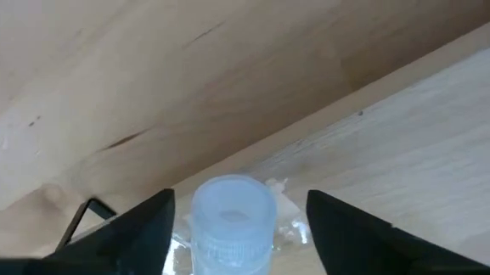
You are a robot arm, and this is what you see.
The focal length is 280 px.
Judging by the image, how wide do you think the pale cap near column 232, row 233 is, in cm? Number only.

3.1

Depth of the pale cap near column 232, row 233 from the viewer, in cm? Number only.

9.8

